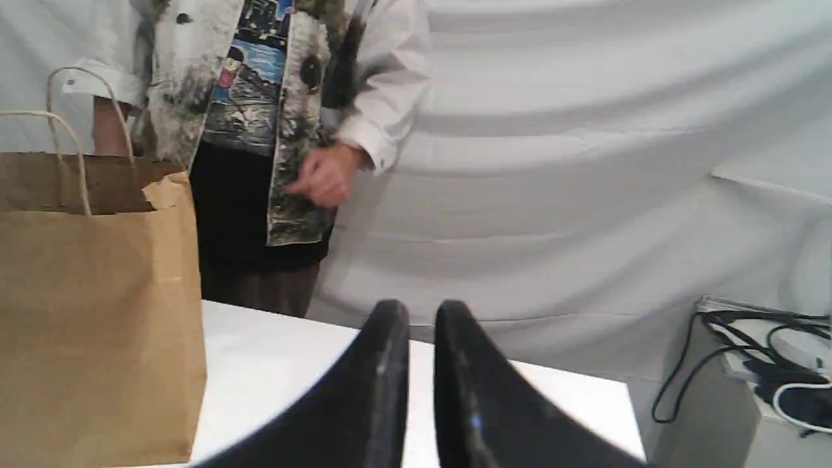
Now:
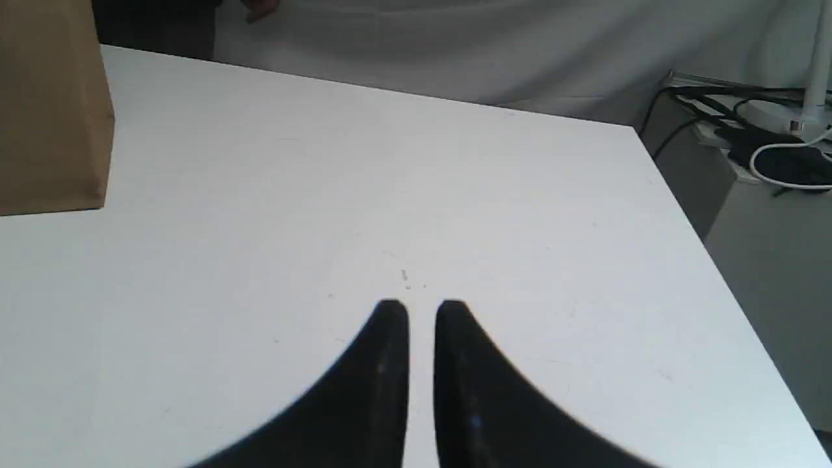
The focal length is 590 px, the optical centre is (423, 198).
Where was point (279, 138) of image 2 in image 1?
hidden
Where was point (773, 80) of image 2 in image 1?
[809, 307]
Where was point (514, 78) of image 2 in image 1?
[554, 298]
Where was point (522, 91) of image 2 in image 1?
[562, 309]
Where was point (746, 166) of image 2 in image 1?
[771, 404]
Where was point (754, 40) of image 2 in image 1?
[784, 270]
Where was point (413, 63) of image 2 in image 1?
[462, 283]
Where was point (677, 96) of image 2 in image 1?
[708, 323]
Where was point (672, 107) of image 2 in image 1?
[704, 333]
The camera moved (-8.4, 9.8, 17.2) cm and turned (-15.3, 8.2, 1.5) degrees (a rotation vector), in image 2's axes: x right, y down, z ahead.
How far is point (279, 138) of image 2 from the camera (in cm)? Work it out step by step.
Match in image 1: hidden, so can't triangulate
Depth ≈ 53.0 cm
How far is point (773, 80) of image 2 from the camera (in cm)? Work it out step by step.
Match in image 1: (809, 307)
Lens distortion: small
Corrected for the turn = (809, 307) rotated by (15.3, -8.2, -1.5) degrees = (695, 137)
Parallax in x = 695 - 773 = -78 px
Pixels from centre = 695 - 423 = 272 px
Depth = (focal length · move right - pixels from centre · move ahead) / parallax = (590 · (-8.4) - 272 · 17.2) / (-78) = (-4956 - 4678.4) / (-78) = -9634.4 / (-78) = 123.5 cm
